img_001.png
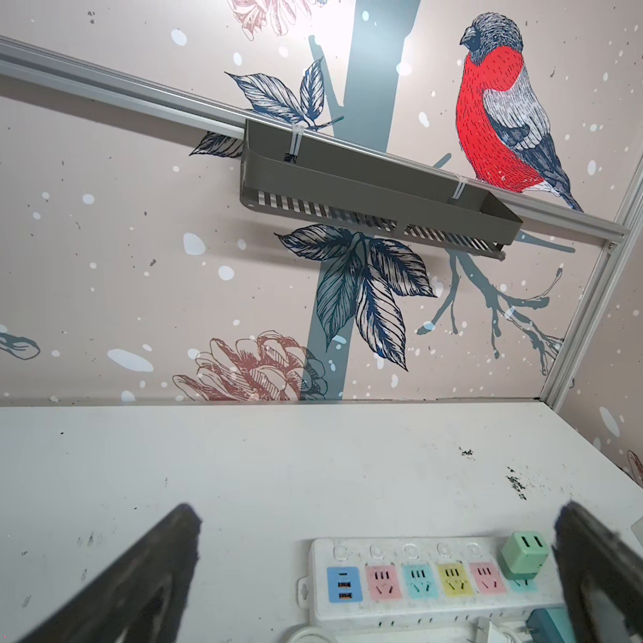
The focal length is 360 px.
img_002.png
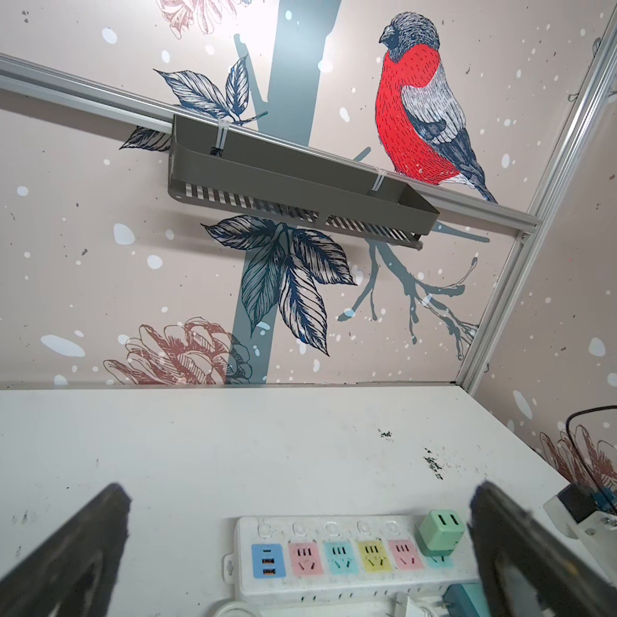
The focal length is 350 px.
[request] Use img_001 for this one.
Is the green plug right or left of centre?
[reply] Right
